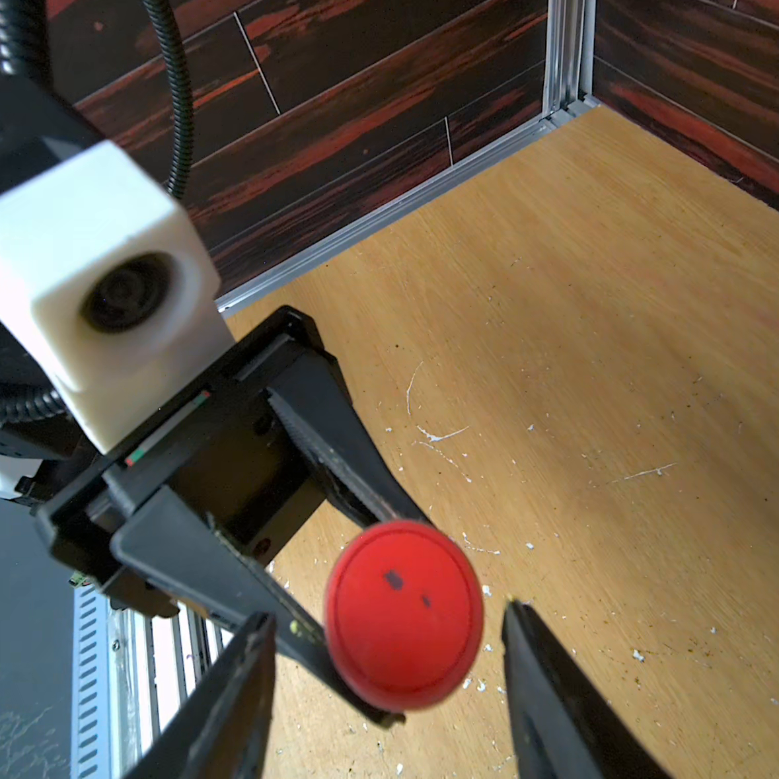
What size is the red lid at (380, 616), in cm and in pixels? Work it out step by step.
Physical span ~ 3.2 cm
Edges: (325, 616), (482, 616)
Apparent span = 482 - 325 = 157 px
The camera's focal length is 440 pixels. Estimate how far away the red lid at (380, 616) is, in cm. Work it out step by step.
Distance = focal length * physical span / apparent span = 440 * 3.2 / 157 = 9.0 cm
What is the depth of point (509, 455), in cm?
43.6
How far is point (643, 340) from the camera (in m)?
0.451
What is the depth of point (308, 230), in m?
0.733
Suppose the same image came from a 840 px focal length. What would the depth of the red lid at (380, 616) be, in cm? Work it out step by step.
Distance = focal length * physical span / apparent span = 840 * 3.2 / 157 = 17.1 cm
